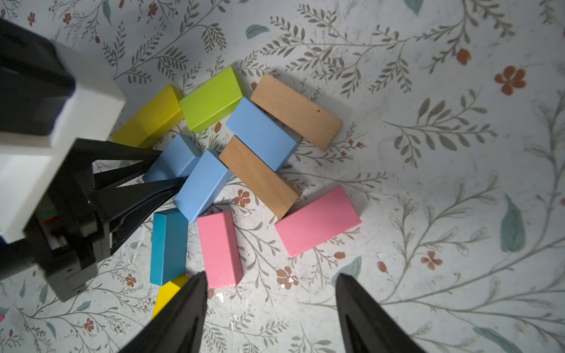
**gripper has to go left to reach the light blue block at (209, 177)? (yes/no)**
yes

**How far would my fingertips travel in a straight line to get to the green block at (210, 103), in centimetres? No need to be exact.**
15 centimetres

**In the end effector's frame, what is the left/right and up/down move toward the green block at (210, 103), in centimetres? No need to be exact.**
left by 6 centimetres; up by 6 centimetres

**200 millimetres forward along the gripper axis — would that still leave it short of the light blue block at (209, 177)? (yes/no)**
no

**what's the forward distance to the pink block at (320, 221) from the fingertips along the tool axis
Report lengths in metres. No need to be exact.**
0.06 metres

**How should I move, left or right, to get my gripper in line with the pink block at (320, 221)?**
right

